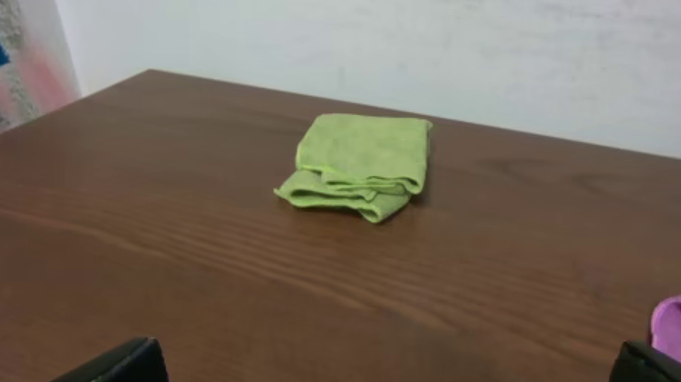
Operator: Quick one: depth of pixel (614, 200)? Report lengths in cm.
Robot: Roughly 45.6 centimeters.
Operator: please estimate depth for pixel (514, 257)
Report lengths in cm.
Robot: That's 38.3 centimeters.
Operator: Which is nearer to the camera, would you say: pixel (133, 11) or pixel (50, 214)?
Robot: Pixel (50, 214) is closer.
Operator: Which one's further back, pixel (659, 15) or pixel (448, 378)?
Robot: Pixel (659, 15), by depth.
